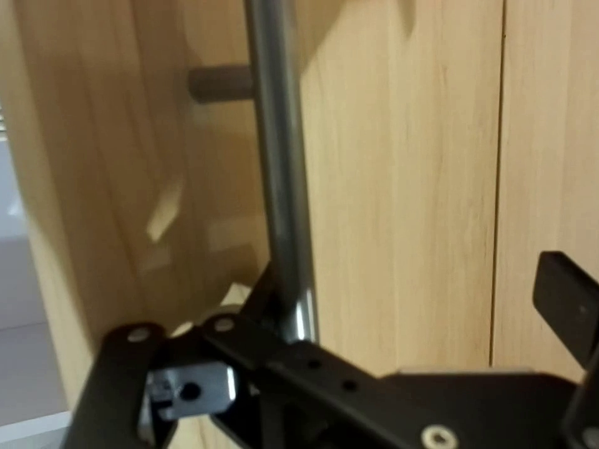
> Who's farther from the camera here, the surface at [228, 325] or the surface at [314, 373]? Use a full sentence.
Of the surface at [228, 325] and the surface at [314, 373], the camera is farther from the surface at [228, 325].
> Who's farther from the camera here, the surface at [471, 349] or the surface at [265, 416]? Use a full sentence.
Of the surface at [471, 349] and the surface at [265, 416], the camera is farther from the surface at [471, 349].
> Who's farther from the camera here, the surface at [244, 305] or the surface at [34, 277]? Use a full sentence.
Of the surface at [244, 305] and the surface at [34, 277], the camera is farther from the surface at [34, 277].
> Give the depth of the surface at [556, 316] relative to the camera. Use inches. Use a full sentence.
From the viewpoint of this photo, the surface at [556, 316] is 5.6 inches away.
> I'm wondering how far the surface at [471, 349] is from the surface at [265, 416]. Use inches. Use a full sentence.
The real-world distance between the surface at [265, 416] and the surface at [471, 349] is approximately 16.0 inches.
> If I drew a straight line from the surface at [556, 316] to the surface at [34, 277], how long would it be (inches)? Use a full sentence.
The vector from the surface at [556, 316] to the surface at [34, 277] has a length of 24.4 inches.
> Distance from the surface at [228, 325] to the surface at [244, 305] (inches)? Use a full sentence.
The vector from the surface at [244, 305] to the surface at [228, 325] has a length of 0.4 inches.
